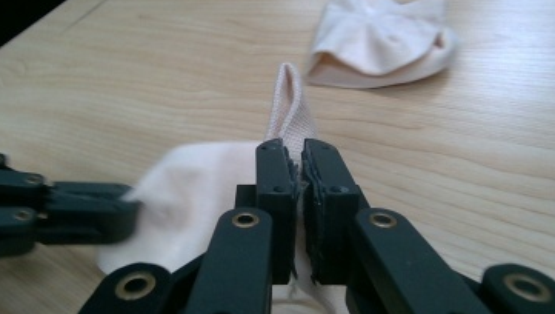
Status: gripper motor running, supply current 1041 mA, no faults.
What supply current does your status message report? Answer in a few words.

1041 mA

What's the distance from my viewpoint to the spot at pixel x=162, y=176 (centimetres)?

16.7

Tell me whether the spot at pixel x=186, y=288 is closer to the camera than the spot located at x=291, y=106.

yes

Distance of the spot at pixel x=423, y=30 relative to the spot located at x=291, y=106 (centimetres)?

11.2

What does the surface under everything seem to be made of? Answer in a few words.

Light wood or wood laminate

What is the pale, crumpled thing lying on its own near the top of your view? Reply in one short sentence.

It looks like a bunched-up piece of pale fabric, possibly a small garment.

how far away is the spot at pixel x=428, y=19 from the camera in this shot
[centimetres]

21.7

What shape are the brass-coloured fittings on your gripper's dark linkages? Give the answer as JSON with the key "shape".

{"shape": "ring"}

